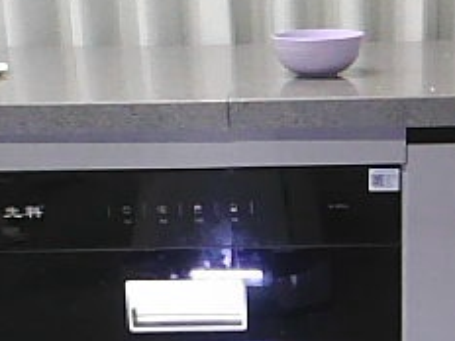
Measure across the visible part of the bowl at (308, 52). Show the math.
Actual size ≈ 11.1 cm
Opposite edges: (277, 52), (357, 52)
Size in the image = 357 - 277 = 80 px
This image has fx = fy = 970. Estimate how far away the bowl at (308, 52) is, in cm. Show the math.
Distance from the camera = focal length × actual size / size in the image = 970 × 11.1 / 80 = 134.6 cm
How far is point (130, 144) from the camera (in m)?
1.24
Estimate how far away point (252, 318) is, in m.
1.32
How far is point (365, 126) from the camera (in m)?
1.22
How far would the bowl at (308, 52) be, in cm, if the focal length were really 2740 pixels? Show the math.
Distance from the camera = focal length × actual size / size in the image = 2740 × 11.1 / 80 = 380.2 cm
